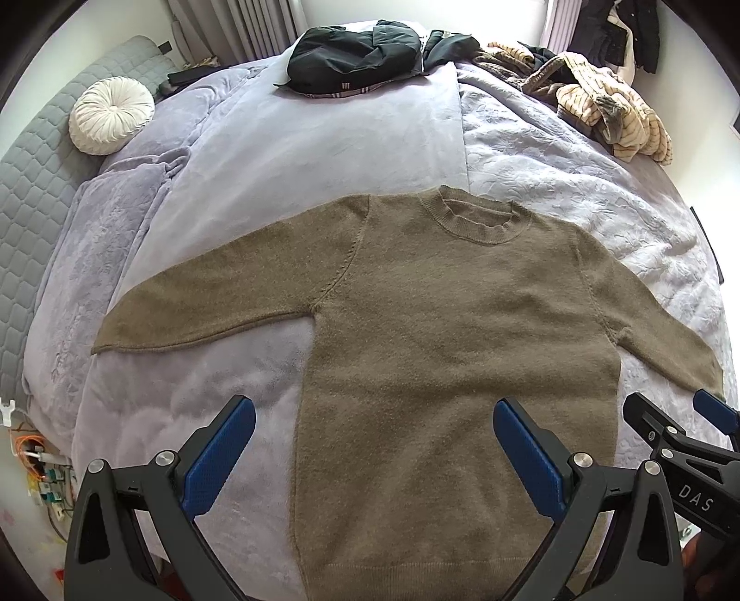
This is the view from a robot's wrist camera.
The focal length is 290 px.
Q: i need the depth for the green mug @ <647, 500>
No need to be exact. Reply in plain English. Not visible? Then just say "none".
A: none
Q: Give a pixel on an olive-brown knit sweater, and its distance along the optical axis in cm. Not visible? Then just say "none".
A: <444, 324>, 32 centimeters
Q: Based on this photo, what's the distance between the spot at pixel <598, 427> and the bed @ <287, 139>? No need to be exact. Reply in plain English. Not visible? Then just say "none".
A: The spot at pixel <598, 427> and the bed @ <287, 139> are 68 centimeters apart.
